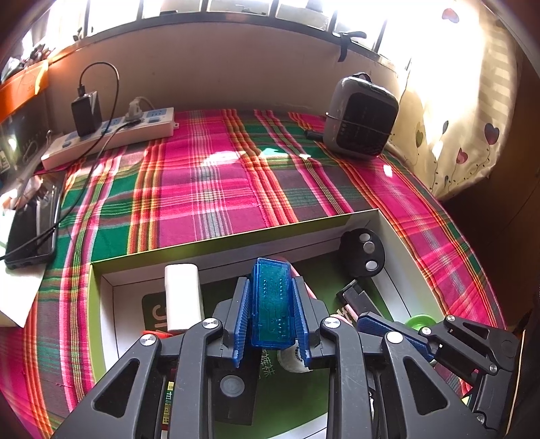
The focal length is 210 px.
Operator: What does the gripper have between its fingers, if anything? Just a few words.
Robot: A blue rectangular block
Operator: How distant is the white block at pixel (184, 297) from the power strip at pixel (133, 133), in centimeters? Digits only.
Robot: 26.9
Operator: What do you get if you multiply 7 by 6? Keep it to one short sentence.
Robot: Seven times six is 42.
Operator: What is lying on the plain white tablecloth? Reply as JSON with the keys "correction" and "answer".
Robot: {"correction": "The tablecloth is not plain white; it is a colourful plaid with a lot of red and pink.", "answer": "An open box with assorted items inside, a white strip with cables and a dark grey device are on it."}
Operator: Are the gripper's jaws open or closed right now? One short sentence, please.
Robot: The jaws are partly open, with a gap between them.
